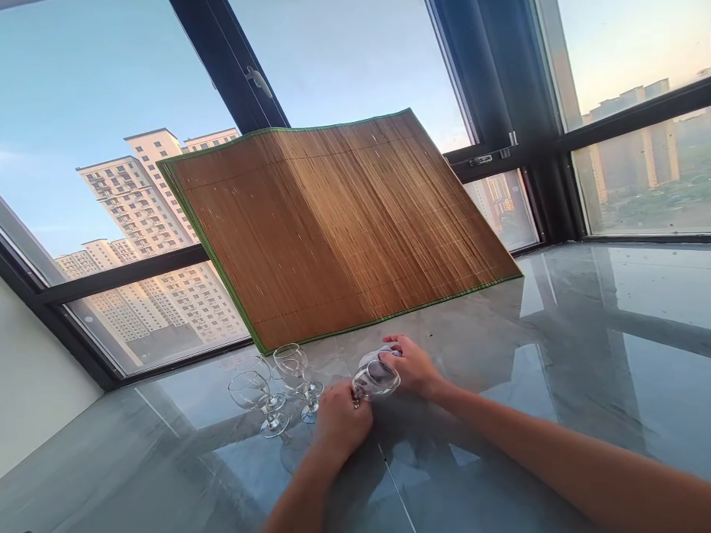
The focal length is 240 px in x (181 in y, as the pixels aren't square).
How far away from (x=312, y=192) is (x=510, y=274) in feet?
2.282

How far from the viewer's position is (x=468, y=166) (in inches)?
33.49

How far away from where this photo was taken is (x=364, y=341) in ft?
2.070

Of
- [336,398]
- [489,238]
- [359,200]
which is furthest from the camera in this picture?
[489,238]

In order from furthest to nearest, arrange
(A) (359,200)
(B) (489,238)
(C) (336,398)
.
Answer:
(B) (489,238) → (A) (359,200) → (C) (336,398)

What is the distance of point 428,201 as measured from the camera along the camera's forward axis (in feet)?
2.572

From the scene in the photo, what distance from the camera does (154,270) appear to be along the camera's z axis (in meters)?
0.690

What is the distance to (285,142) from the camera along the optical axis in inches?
26.62

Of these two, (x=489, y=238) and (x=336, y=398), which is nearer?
(x=336, y=398)

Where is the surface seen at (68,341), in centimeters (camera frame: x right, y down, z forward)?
(-95.7, 33.4, 67.2)

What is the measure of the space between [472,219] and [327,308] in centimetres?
59.3

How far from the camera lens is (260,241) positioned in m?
0.671

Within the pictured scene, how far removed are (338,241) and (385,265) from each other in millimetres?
170

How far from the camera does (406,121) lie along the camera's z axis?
81.2 centimetres

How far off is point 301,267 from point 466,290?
1.669ft

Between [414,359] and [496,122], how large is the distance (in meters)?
1.029

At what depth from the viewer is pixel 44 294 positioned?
638 millimetres

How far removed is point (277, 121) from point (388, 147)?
1.170ft

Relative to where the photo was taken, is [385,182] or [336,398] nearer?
[336,398]

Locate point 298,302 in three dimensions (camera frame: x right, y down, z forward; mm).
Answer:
(-174, 141, 690)

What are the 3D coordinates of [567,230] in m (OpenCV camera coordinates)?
(0.791, -0.179, 1.008)

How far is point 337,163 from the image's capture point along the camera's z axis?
2.412ft
